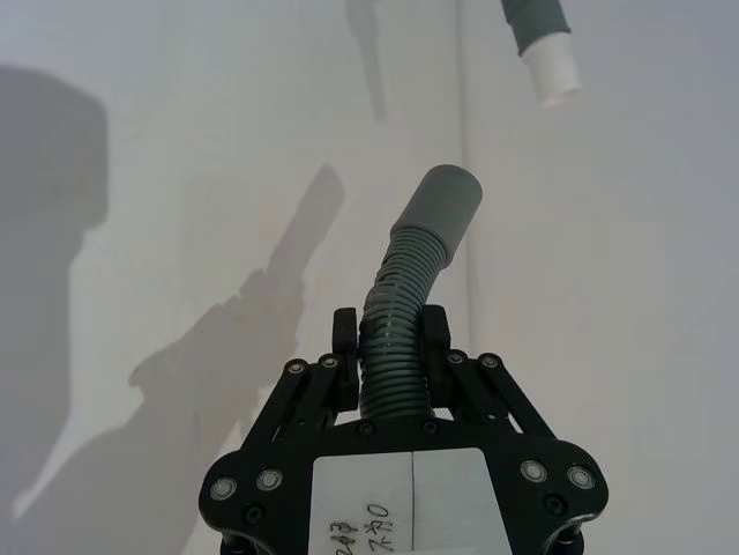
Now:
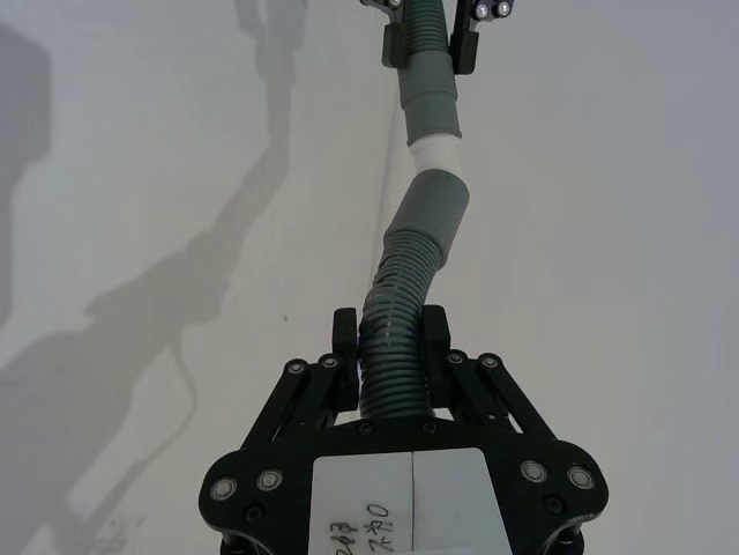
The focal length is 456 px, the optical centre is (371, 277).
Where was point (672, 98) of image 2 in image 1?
out of view
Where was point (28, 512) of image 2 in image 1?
hidden
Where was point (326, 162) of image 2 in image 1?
[410, 109]
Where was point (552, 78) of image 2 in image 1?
out of view
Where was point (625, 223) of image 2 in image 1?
[704, 113]
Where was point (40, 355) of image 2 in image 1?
[239, 308]
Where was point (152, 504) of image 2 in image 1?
hidden
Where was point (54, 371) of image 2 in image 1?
[251, 321]
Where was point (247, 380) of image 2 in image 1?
hidden
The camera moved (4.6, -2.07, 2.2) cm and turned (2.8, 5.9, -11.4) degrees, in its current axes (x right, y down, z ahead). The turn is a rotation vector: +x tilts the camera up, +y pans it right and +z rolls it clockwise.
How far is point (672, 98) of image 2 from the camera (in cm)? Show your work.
Same point in image 1: out of view, so can't triangulate
Estimated depth ≈ 46.8 cm
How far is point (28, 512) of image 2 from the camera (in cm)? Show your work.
Same point in image 1: hidden, so can't triangulate
Estimated depth ≈ 17.4 cm
